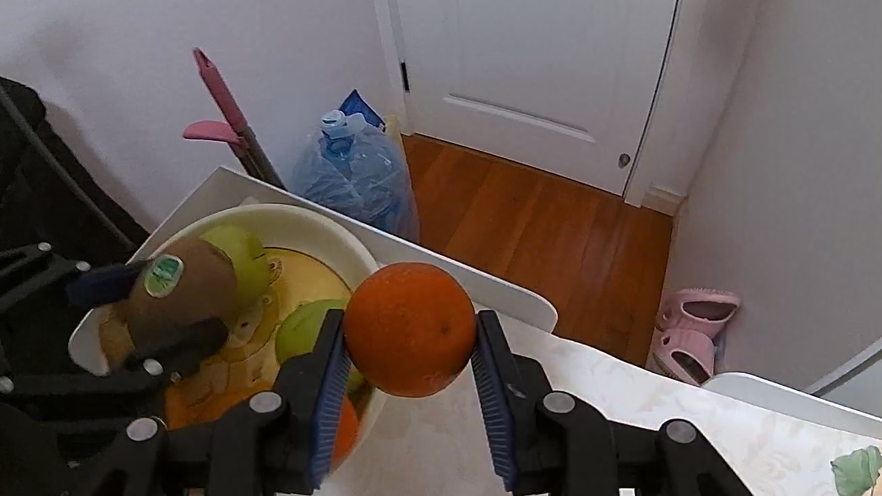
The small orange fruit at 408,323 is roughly 4 centimetres across.
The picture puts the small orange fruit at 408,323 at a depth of 10 centimetres.
